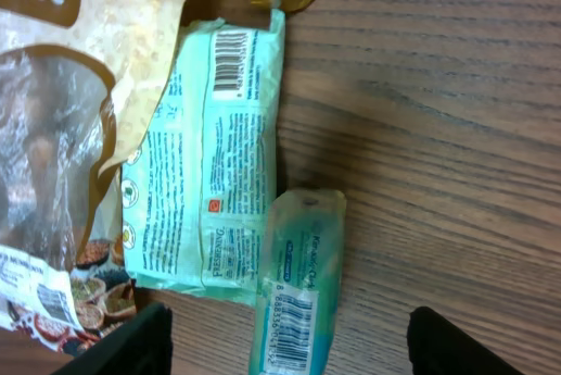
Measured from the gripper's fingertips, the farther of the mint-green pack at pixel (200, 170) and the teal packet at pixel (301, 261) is the mint-green pack.
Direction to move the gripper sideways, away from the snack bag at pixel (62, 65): right.
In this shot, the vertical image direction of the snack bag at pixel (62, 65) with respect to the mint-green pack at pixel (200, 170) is up.
